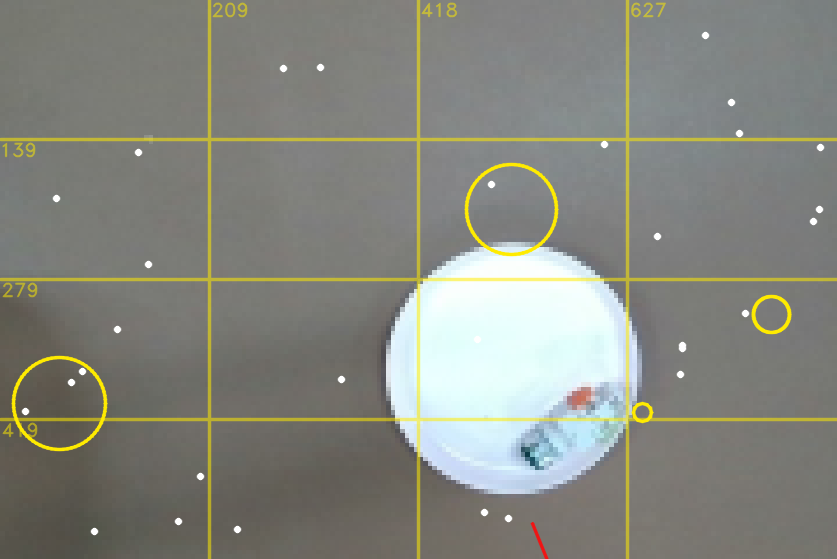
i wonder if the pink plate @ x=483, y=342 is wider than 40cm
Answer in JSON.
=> {"estimate": false}
